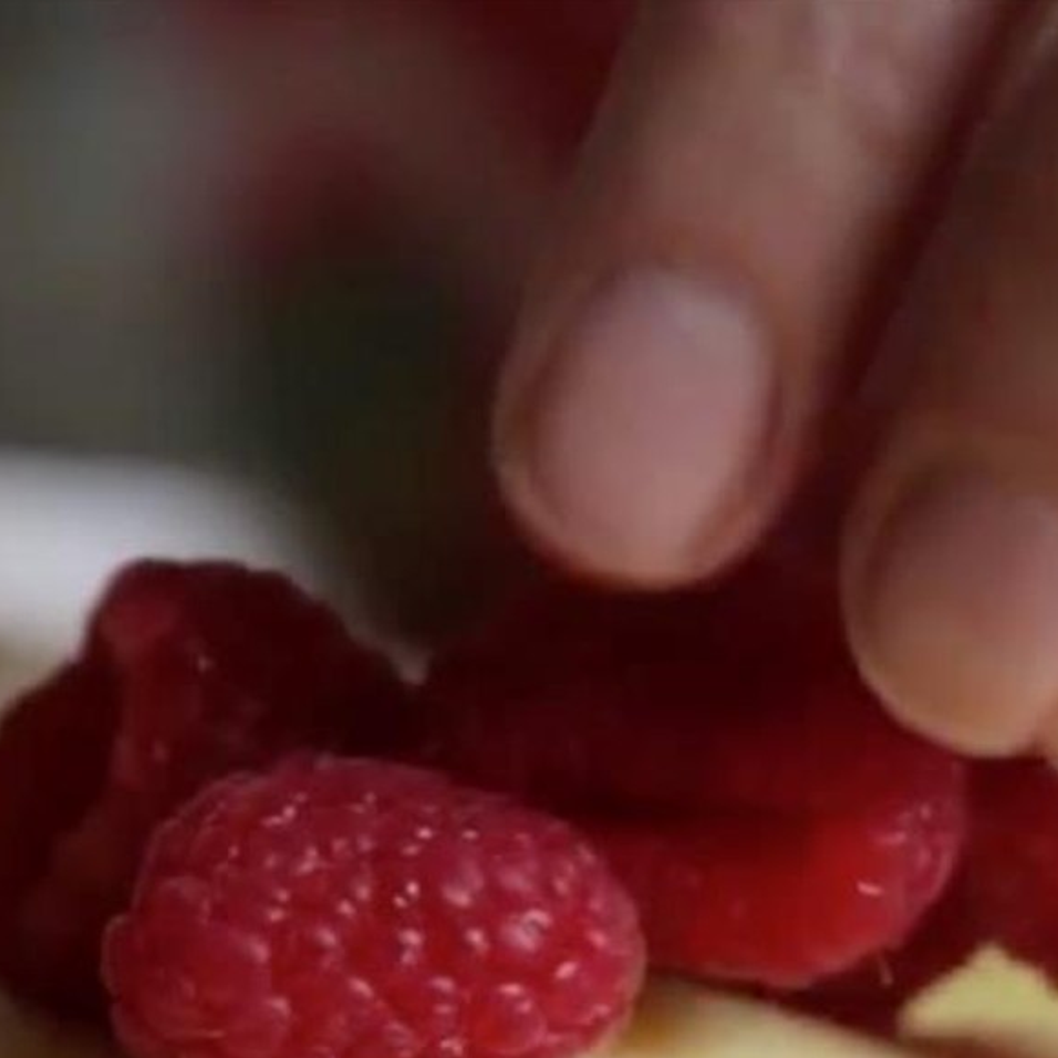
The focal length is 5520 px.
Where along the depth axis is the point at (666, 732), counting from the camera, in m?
~0.242 m

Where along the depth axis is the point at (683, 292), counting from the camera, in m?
~0.225 m

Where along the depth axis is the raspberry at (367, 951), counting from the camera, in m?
~0.229 m

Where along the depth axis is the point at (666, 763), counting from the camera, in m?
~0.242 m

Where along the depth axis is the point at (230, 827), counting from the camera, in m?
~0.232 m

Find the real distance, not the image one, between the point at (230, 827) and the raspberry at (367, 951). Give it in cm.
~0.8 cm

